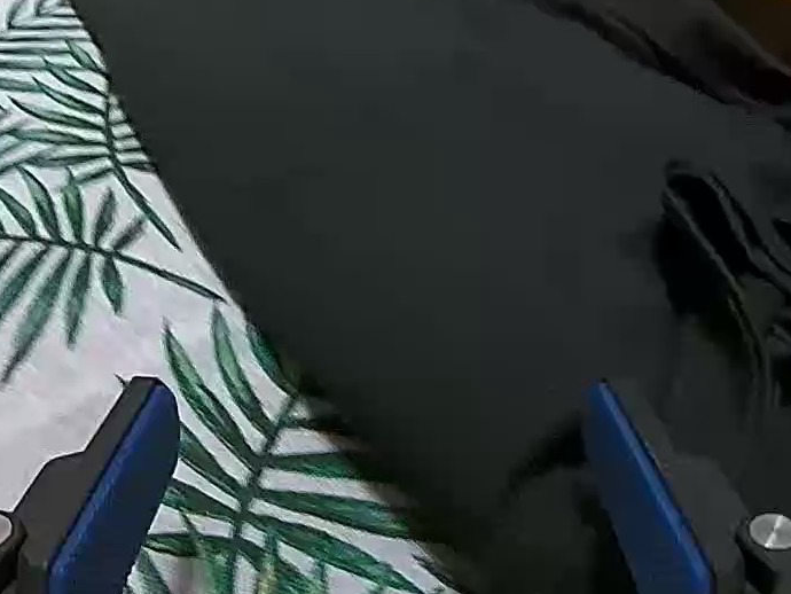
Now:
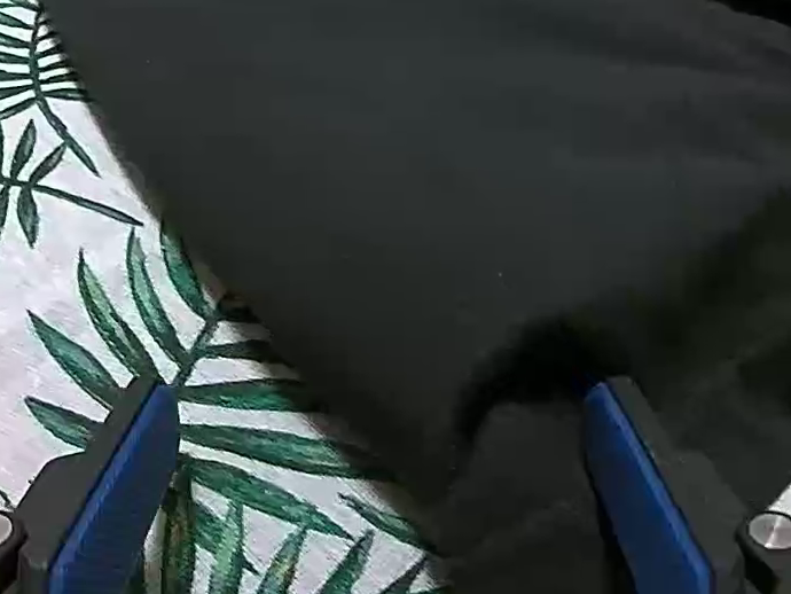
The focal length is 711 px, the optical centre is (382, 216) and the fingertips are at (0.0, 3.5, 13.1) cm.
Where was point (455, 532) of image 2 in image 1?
[502, 580]
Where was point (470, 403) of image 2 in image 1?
[524, 467]
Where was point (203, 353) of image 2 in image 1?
[287, 425]
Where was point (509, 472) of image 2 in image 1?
[548, 522]
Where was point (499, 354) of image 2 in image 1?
[562, 433]
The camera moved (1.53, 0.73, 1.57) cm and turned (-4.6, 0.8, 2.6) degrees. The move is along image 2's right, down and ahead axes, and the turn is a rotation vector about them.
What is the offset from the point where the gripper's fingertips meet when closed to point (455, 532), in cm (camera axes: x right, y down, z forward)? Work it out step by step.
In image 1: (502, 580)
Lens distortion: too large to triangulate
Depth by eye: about 11.1 cm
Right of the camera: about 1.2 cm
Down from the camera: about 5.3 cm
From the fingertips = (right, down, depth) - fingertips = (1.2, 5.3, 11.1) - (0.0, 3.5, 13.1) = (1.2, 1.8, -2.0) cm
Is that point where the fingertips would close? maybe
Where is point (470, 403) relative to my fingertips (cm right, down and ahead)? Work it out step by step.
In image 1: (524, 467)
Lens distortion: too large to triangulate
Depth by eye: about 11.9 cm
Right of the camera = (x - centre x) * depth / focal length = (470 - 382) * 11.9 / 711 = 1.5 cm
Down from the camera = (y - centre y) * depth / focal length = (403 - 216) * 11.9 / 711 = 3.1 cm
From the fingertips = (right, down, depth) - fingertips = (1.5, 3.1, 11.9) - (0.0, 3.5, 13.1) = (1.5, -0.4, -1.2) cm
Is that point where the fingertips would close? yes
